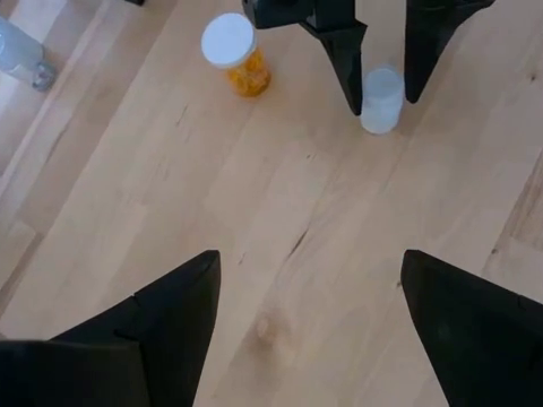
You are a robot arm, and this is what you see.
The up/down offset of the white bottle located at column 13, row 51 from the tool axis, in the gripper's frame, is 3 in up.
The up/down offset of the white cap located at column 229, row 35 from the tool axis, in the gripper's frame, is 3 in up.
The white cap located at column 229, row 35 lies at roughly 12 in from the camera.
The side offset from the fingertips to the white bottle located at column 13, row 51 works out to 11 in to the left.
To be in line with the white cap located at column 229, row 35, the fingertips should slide 2 in to the left.
